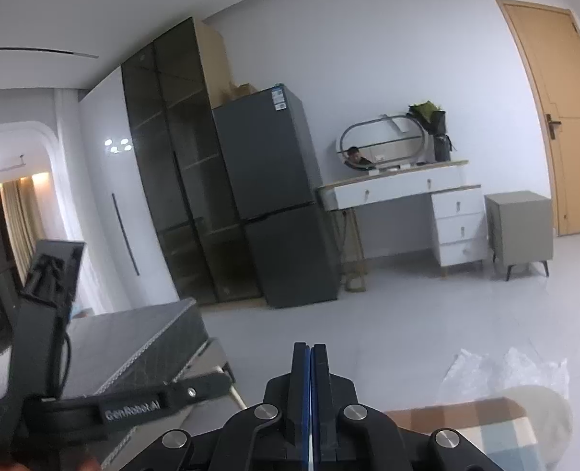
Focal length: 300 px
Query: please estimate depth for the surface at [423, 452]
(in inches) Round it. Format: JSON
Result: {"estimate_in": 2}
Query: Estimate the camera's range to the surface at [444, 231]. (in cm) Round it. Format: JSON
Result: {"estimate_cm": 161}
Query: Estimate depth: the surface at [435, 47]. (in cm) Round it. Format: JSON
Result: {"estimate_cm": 170}
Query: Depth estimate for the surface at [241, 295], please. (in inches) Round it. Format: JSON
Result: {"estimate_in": 84}
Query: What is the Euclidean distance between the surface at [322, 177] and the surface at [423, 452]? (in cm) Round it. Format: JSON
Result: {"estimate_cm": 220}
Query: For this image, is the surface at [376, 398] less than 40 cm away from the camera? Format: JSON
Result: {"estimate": false}
